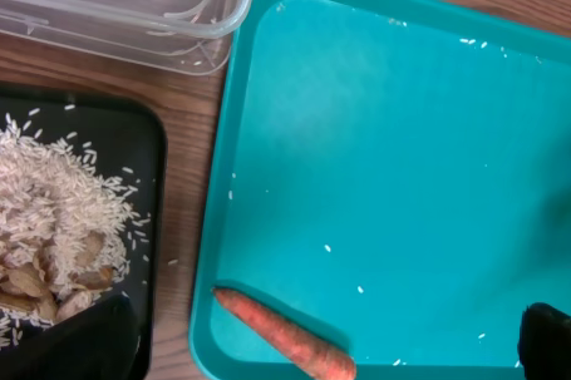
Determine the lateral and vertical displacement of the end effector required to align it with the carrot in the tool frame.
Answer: 0.8 centimetres left, 18.0 centimetres down
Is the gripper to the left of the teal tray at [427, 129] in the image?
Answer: yep
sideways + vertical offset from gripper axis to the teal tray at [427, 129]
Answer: 7.5 centimetres right, 3.6 centimetres down
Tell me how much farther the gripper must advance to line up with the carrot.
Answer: ~13.7 centimetres
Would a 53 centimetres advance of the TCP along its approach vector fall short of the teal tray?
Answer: nope
